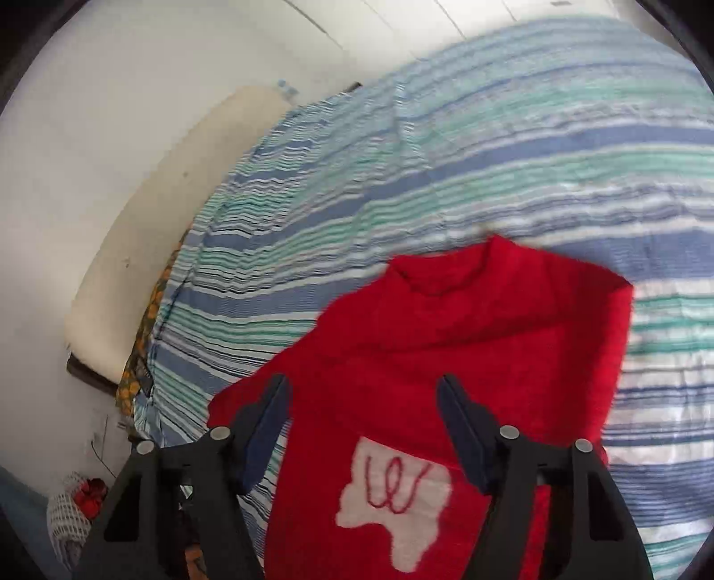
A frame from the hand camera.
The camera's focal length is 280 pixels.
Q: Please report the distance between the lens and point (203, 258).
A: 0.730 meters
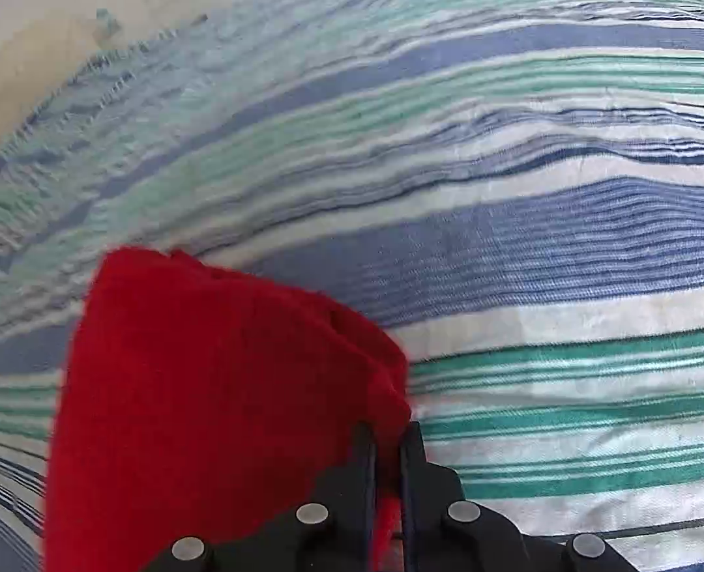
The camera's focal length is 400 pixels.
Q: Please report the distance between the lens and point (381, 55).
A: 0.306 meters
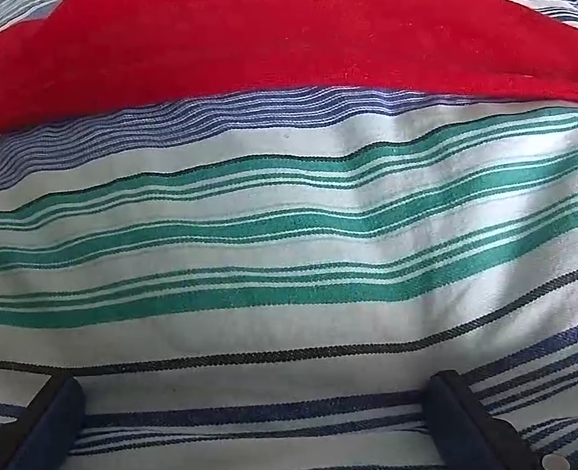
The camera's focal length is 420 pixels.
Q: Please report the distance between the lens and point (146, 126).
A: 0.148 meters
